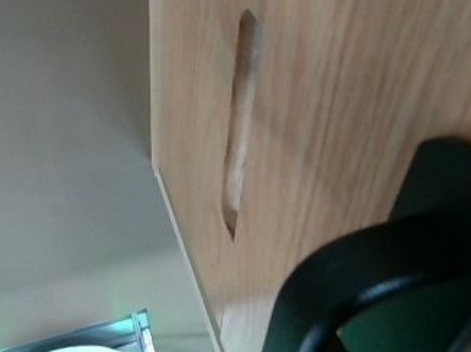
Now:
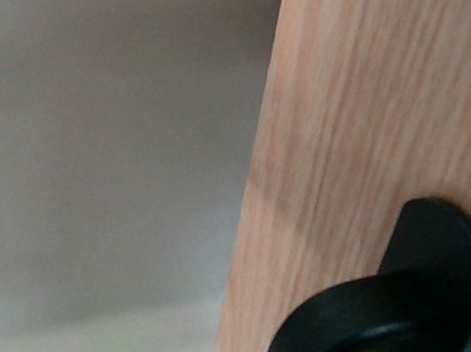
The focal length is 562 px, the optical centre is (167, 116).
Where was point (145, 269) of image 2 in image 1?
out of view
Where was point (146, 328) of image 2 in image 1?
out of view
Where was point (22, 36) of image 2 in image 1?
out of view
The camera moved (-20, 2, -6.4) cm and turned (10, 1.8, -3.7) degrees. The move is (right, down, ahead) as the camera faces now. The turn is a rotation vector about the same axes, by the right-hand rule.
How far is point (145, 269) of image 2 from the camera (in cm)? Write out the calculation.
Same point in image 1: out of view, so can't triangulate
Estimated depth: about 47.7 cm
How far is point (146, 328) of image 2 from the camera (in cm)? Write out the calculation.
Same point in image 1: out of view, so can't triangulate
Estimated depth: about 51.9 cm
